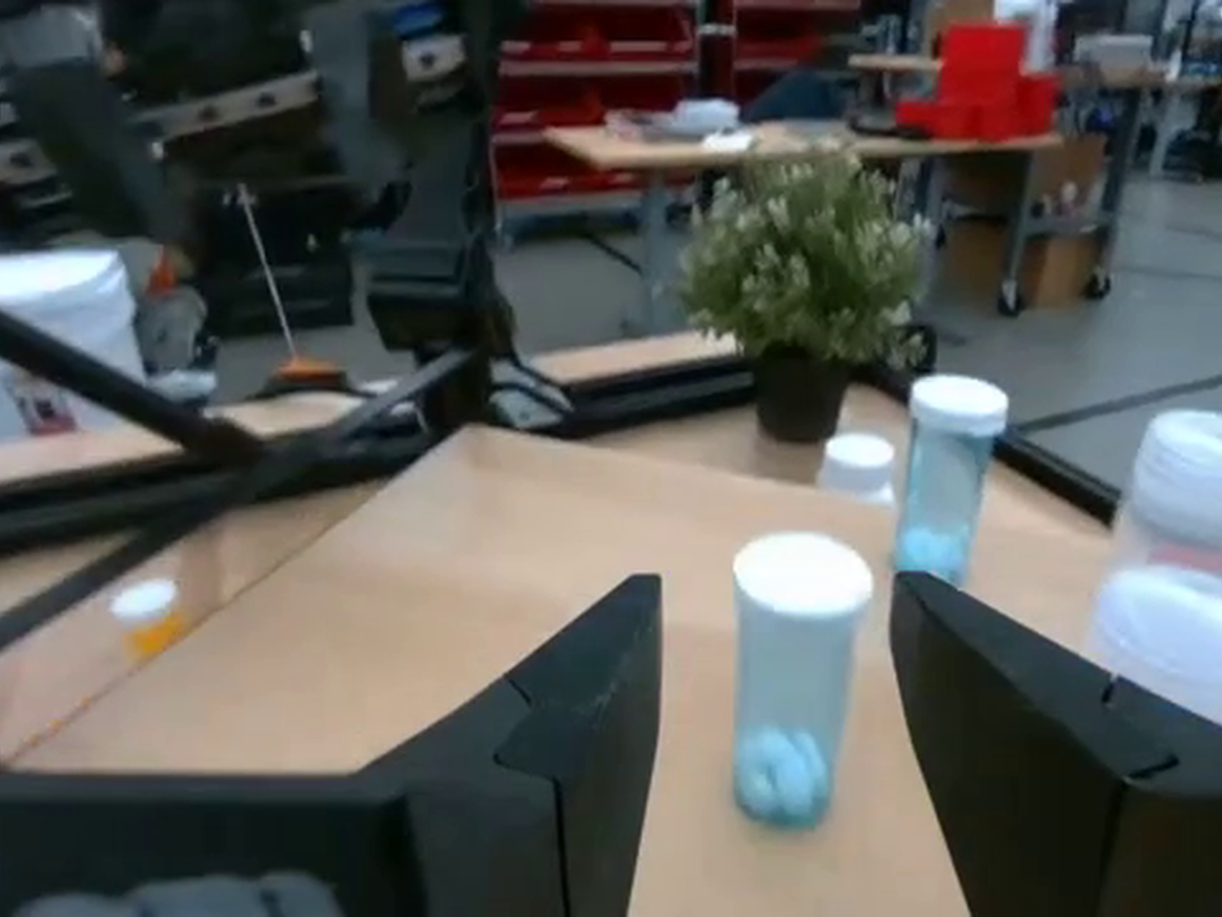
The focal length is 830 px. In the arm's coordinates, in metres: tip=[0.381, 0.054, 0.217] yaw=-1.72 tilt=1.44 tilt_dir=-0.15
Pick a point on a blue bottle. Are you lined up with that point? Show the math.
Blue bottle: at (798, 676)
Where the gripper would land if it went straight down: below the image
Offset right in the image ≈ 0.008 m
Offset up in the image ≈ 0.033 m
Image right, in the arm's axes = (cos(yaw), sin(yaw)) = (cos(-1.72), sin(-1.72)) = (-0.149, -0.989)
Image up, in the arm's axes = (-sin(yaw), cos(yaw)) = (0.989, -0.149)
Move = offset right × image right + offset up × image up = 0.008 × (-0.149, -0.989) + 0.033 × (0.989, -0.149) = (0.031, -0.013) m
Target = tip + move = (0.381, 0.054) + (0.031, -0.013) = (0.412, 0.041) m
Length of the move = √(0.031² + (-0.013)²) = 0.034 m
Lined up (within 0.02 m)? 0.034 ≥ 0.02, so no
